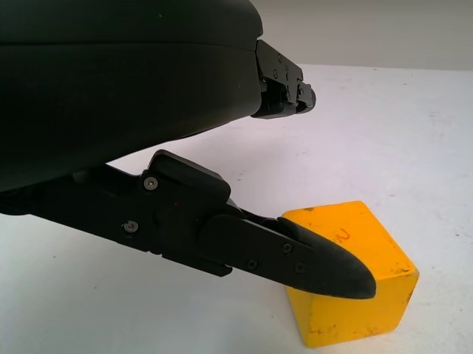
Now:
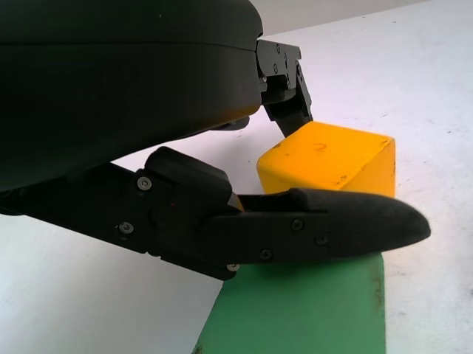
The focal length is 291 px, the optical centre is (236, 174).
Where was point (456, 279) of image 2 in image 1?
out of view
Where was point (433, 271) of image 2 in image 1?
out of view
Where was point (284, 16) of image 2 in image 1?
[297, 48]
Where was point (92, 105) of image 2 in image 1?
on the gripper
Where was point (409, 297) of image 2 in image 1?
out of view
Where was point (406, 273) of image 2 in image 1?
out of view
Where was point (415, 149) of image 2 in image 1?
[422, 247]
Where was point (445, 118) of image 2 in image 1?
[453, 216]
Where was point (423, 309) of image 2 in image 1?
out of view
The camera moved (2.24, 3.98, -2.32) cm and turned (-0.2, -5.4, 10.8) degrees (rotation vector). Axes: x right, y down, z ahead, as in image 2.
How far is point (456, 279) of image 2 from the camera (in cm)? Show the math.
In image 1: out of view, so can't triangulate
Depth ~ 13.1 cm
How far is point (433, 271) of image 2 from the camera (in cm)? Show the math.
In image 1: out of view, so can't triangulate
Depth ~ 13.7 cm
